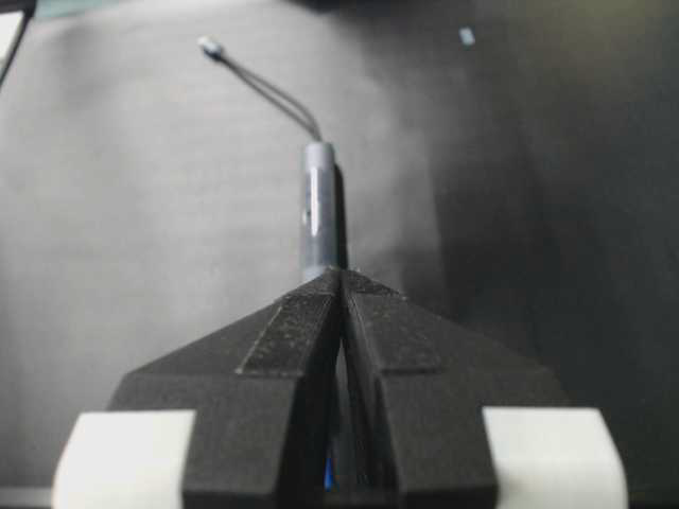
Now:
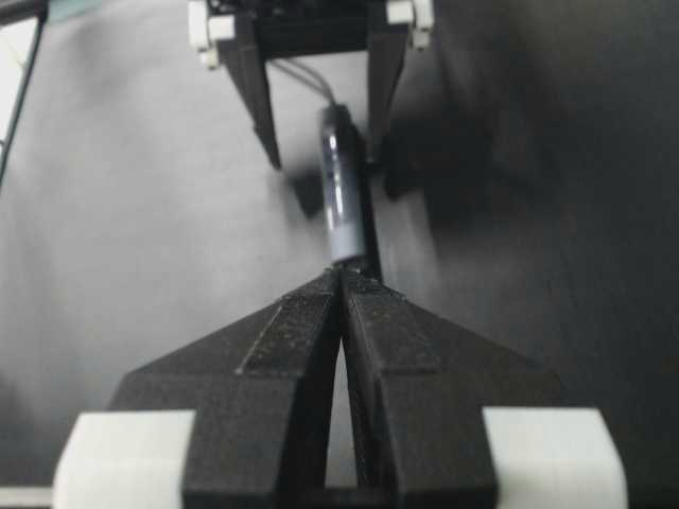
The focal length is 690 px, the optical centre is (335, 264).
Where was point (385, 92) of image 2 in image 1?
moved
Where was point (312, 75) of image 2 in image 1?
[300, 110]
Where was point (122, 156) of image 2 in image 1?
[96, 165]
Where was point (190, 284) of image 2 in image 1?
[152, 306]
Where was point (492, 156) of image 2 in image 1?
[472, 213]
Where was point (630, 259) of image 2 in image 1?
[598, 333]
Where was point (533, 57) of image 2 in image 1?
[520, 122]
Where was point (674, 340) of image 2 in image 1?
[635, 420]
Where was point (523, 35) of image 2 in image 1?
[513, 99]
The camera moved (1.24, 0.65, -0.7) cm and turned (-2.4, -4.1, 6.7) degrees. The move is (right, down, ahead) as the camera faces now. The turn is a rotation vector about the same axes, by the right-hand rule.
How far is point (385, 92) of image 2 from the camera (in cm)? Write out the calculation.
Match in image 1: it moved, so can't triangulate
Depth ~ 34.1 cm
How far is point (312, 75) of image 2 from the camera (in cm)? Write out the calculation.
Match in image 1: (300, 110)
Lens distortion: small
With the camera's turn undone = (300, 110) rotated by (2.4, 4.1, -6.7) degrees = (330, 82)
Parallax in x = 330 - 312 = 18 px
Pixels from centre = 330 - 335 = -5 px
Depth = (focal length * move right - pixels from centre * move ahead) / parallax = (690 * 1.24 - (-5) * (-0.7)) / 18 = (855.6 - 3.5) / 18 = 852.1 / 18 = 47.3 cm
